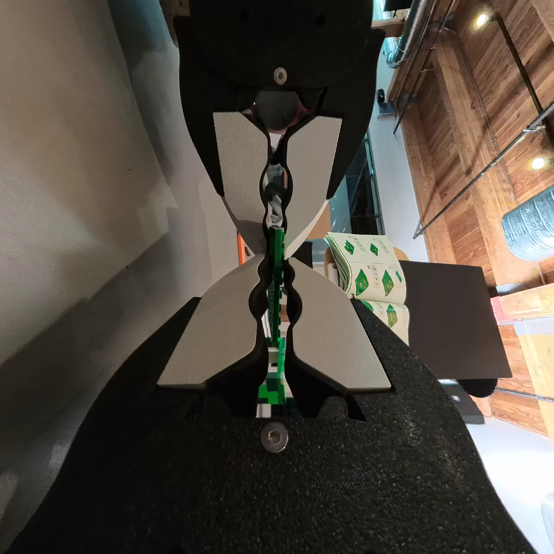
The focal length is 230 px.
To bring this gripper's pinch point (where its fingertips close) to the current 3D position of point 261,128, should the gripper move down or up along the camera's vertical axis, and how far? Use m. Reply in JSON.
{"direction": "up", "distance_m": 0.064}

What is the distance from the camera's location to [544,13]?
2.059 metres

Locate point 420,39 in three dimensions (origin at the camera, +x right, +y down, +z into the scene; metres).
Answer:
(2.371, -3.917, 3.831)

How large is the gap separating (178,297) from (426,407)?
0.144m

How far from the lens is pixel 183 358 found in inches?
2.76

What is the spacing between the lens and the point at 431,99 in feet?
14.056

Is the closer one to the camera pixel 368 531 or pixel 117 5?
pixel 368 531

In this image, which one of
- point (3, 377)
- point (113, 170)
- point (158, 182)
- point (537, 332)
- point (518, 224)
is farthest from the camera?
point (537, 332)

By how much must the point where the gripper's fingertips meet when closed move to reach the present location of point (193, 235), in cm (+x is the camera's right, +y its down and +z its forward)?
(-6.6, -2.3, 3.9)

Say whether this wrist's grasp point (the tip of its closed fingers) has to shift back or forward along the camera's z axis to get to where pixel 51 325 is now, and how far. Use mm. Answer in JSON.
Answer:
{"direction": "back", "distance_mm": 67}

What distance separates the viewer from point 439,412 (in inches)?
2.27

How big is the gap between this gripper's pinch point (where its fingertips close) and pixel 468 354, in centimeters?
64.5

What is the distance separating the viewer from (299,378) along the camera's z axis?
7.0 centimetres

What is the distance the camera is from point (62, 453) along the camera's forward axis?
0.078 m

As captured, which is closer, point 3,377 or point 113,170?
point 3,377

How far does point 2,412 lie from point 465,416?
13.626 feet

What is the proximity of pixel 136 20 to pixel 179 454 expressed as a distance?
0.636 ft

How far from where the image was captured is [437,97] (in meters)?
4.112

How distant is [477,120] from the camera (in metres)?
3.163

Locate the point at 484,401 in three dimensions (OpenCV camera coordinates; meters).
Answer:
(2.901, 1.746, 3.252)

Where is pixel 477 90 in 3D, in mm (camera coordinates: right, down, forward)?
(2844, -2639, 3294)

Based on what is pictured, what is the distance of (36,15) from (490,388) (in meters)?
1.983

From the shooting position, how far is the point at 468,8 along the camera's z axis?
3380mm

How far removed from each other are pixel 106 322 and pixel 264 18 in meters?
0.139

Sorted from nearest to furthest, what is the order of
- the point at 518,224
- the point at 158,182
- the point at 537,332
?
the point at 158,182
the point at 518,224
the point at 537,332

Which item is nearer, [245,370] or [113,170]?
[245,370]

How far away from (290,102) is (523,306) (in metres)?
3.060
